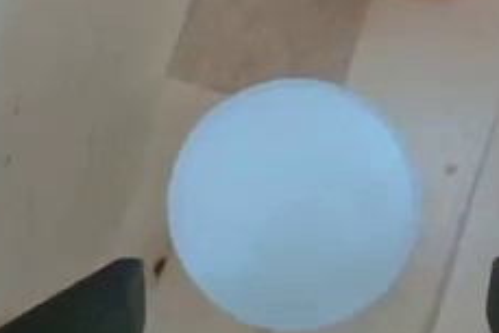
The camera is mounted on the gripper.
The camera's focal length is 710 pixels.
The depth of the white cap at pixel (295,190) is 5 inches.
